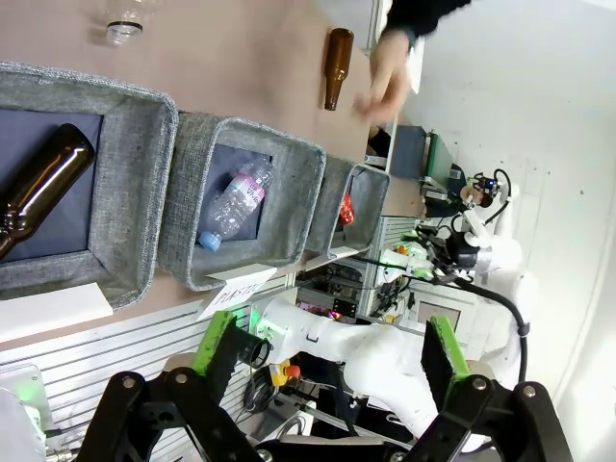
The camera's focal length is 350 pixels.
Tell me the distance between the camera and the point at <364, 18>. Use mm.
Answer:
1007 mm
Check whether the point at <551, 229> lies at a greater depth than the point at <154, 397>. Write 1 for yes and 0 for no.
Answer:
1
What distance is the point at <538, 101> from the camera at? Use mm.
Answer:
3015 mm
Tell me the distance between the camera and the point at <493, 426>. Use mm.
Answer:
86 mm
